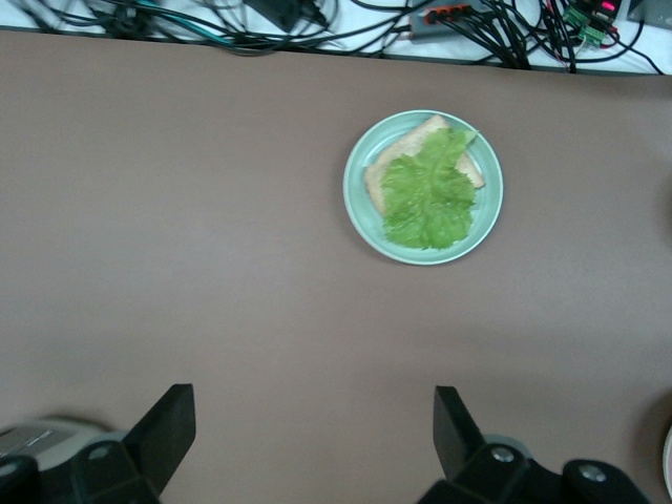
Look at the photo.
Q: What's the difference between how far the point at (177,191) is and how far the point at (57,468) is from the camera?
A. 770 millimetres B. 433 millimetres C. 243 millimetres D. 1371 millimetres
A: B. 433 millimetres
Q: The point at (109,118) — depth?
A. 956 millimetres B. 553 millimetres
A: B. 553 millimetres
Q: Please report the distance between the lens and the point at (491,327).
A. 515 millimetres B. 252 millimetres C. 1053 millimetres D. 2150 millimetres
A: A. 515 millimetres
Q: From this vantage point, how far off is the point at (498,419)?
A. 106 millimetres B. 231 millimetres C. 504 millimetres
A: C. 504 millimetres
Q: Estimate the distance between the camera and the point at (422,423).
A. 925 millimetres B. 3101 millimetres C. 1693 millimetres D. 505 millimetres
A: D. 505 millimetres
Q: What's the depth of the point at (289,323) in this frame?
A. 337 millimetres B. 521 millimetres C. 807 millimetres
A: B. 521 millimetres
Q: The point at (422,423) and the point at (57,468): distance?
A. 159 millimetres B. 461 millimetres C. 271 millimetres
A: B. 461 millimetres
